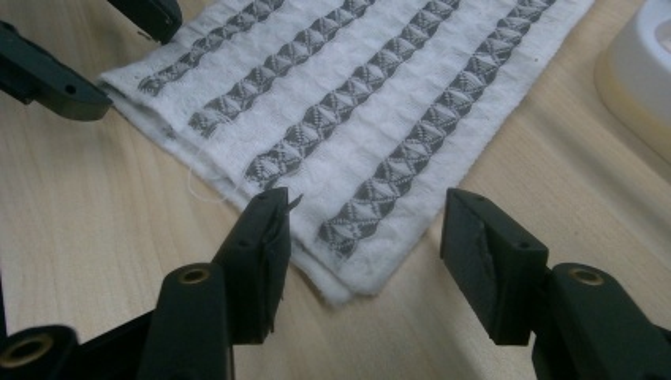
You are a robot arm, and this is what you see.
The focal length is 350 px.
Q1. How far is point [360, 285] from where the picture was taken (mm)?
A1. roughly 109 millimeters

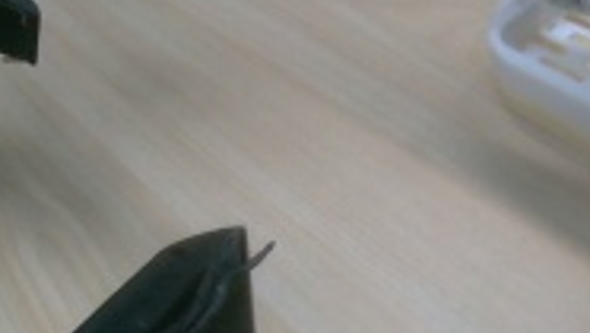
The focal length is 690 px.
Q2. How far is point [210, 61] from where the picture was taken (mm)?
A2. roughly 350 millimeters

